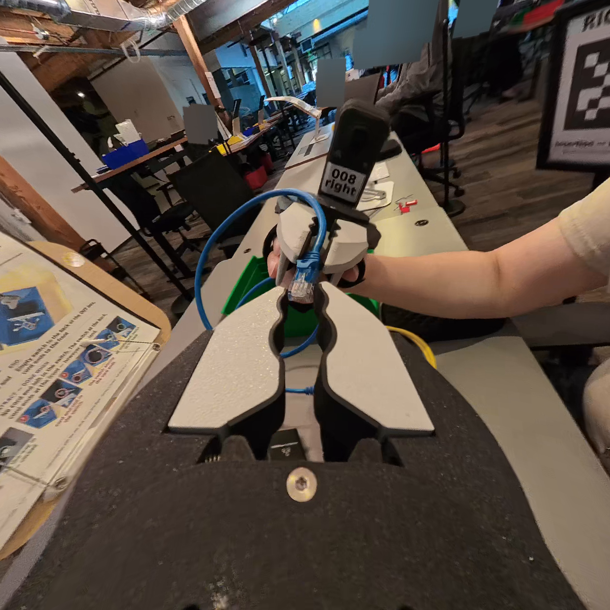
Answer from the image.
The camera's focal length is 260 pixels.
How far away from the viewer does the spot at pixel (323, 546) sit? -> Somewhere near 42 mm.
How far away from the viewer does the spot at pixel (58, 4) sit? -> Somewhere near 2997 mm.
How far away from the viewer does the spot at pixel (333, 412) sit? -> Somewhere near 70 mm.
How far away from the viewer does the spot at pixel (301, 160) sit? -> Somewhere near 1860 mm.
